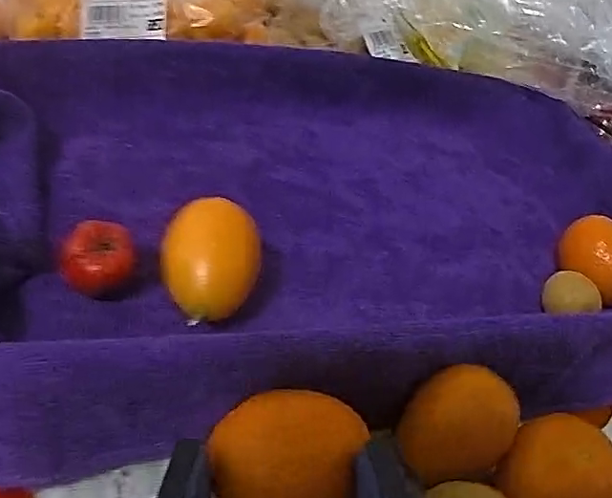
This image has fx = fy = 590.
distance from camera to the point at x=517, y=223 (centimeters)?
Approx. 28 centimetres
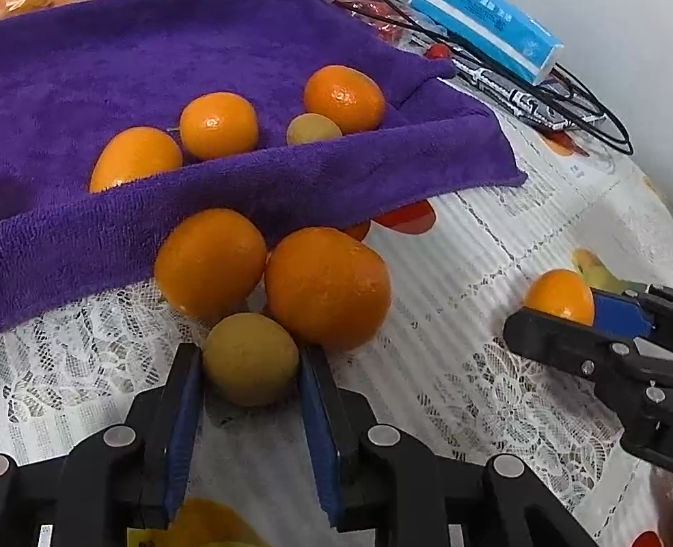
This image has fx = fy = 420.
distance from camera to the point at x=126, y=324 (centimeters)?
Approx. 12 centimetres
